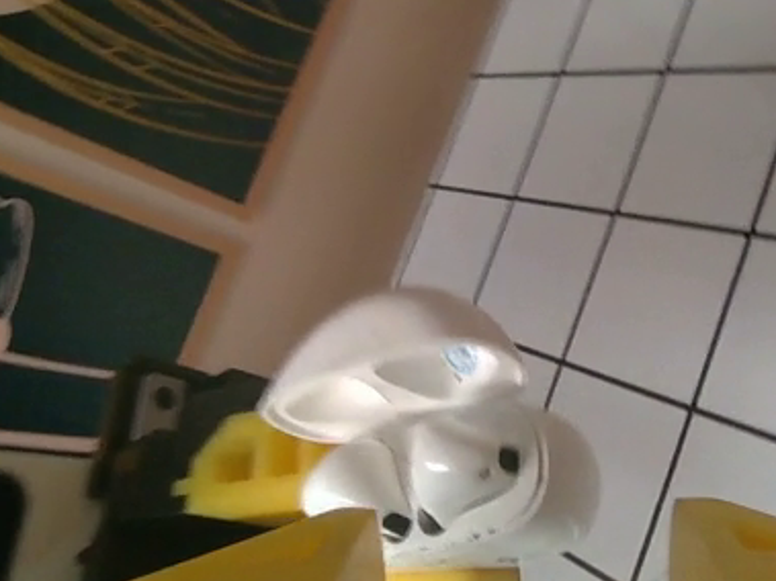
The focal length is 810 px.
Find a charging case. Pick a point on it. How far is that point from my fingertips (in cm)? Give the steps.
Where the fingertips would meet: at (523, 546), depth ≈ 9.3 cm
Charging case: at (476, 479), depth ≈ 11.6 cm
Ahead = object depth − fingertip depth = 11.6 − 9.3 = 2.3 cm
Right of the fingertips ≈ -0.6 cm
Down from the fingertips ≈ -0.1 cm
Straight-line distance = √(ahead² + right² + down²) = √(2.3² + (-0.6)² + (-0.1)²) = 2.4 cm
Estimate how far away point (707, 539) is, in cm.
7.7
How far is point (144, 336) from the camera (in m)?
0.616
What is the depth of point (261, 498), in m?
0.156
